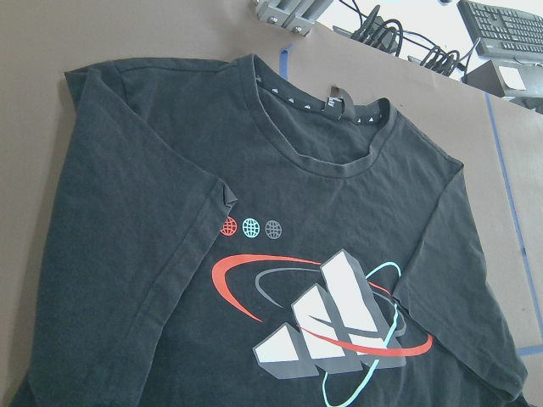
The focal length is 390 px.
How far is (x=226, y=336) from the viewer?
1.036ft

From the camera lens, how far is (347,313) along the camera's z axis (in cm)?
38.3

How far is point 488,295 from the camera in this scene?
46.9cm

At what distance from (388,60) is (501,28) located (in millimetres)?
624

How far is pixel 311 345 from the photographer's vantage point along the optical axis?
35.4 cm

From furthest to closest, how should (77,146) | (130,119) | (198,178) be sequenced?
(198,178) > (130,119) > (77,146)

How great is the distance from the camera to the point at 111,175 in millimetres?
303

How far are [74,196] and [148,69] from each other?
0.131 meters

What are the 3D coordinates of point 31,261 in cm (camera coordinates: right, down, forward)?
(-16.3, 3.8, 26.7)

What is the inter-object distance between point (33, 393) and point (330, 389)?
23.2 cm

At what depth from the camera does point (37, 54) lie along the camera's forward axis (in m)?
0.306

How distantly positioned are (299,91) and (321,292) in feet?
0.707

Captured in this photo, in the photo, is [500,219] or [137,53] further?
[500,219]

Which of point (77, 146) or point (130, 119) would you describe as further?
point (130, 119)

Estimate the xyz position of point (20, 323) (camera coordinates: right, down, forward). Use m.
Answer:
(-0.163, 0.076, 0.255)

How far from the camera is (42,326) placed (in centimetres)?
25.0

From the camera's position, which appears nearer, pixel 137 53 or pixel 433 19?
pixel 137 53

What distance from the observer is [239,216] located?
353 millimetres

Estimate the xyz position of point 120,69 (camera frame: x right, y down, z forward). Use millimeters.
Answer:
(-127, -113, 329)

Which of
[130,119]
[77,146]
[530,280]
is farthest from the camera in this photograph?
[530,280]

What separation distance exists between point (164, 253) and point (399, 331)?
0.255 m

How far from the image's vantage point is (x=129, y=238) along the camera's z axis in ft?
0.983

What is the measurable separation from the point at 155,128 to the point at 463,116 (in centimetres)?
47.3
